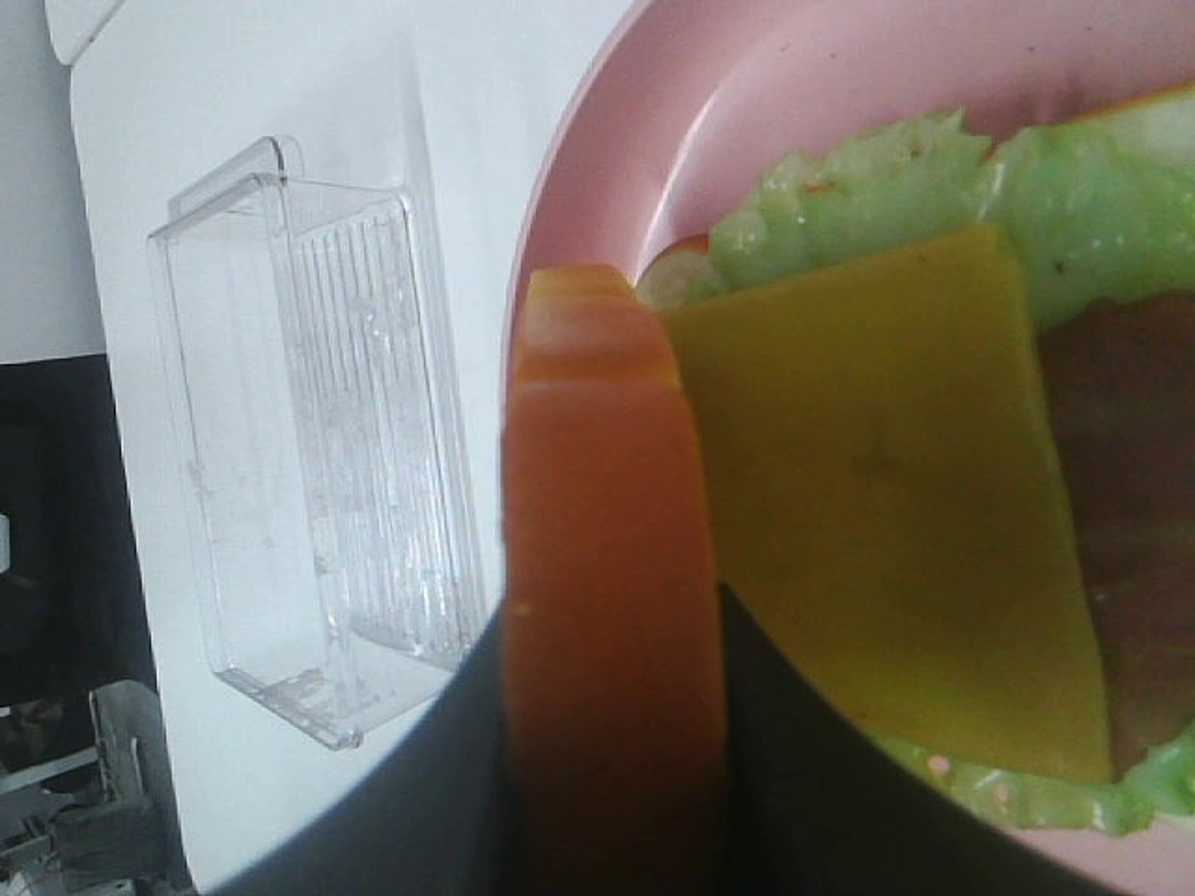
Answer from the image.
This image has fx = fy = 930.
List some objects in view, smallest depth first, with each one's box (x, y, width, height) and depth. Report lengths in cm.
yellow cheese slice: [663, 228, 448, 554]; 14.7 cm
pink plate: [512, 0, 683, 896]; 19.7 cm
clear plastic container: [149, 138, 335, 611]; 39.3 cm

